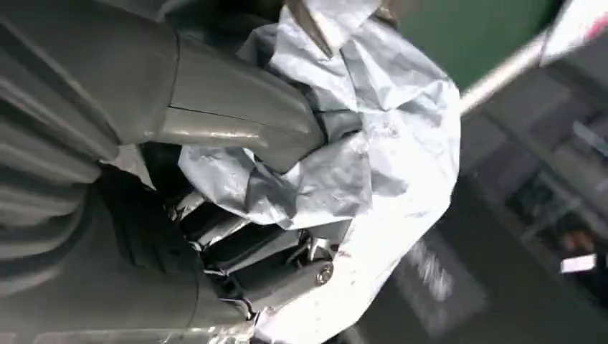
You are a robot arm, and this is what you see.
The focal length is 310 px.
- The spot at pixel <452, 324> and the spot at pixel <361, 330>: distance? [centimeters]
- 7.2 cm
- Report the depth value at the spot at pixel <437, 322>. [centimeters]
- 24.3 cm
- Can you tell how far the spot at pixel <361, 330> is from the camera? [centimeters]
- 25.7 cm
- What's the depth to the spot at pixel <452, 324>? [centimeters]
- 24.2 cm
